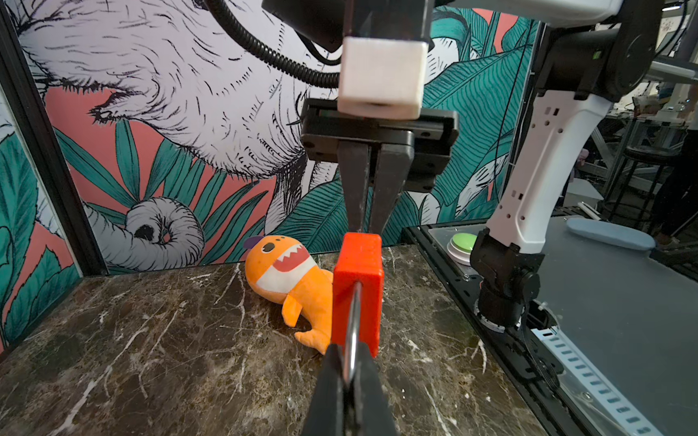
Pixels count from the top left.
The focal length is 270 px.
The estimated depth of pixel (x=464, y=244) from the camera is 619 mm.
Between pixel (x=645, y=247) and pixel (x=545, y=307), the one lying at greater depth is pixel (x=645, y=247).
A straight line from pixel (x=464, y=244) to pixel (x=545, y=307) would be 177 mm long.
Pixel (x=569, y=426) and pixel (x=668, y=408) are 136 mm apart.
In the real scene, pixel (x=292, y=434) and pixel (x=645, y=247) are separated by 822 mm, point to point.
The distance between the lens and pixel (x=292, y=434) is 332 mm.
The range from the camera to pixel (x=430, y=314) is 489 mm.
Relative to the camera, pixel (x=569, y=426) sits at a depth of 344 mm.
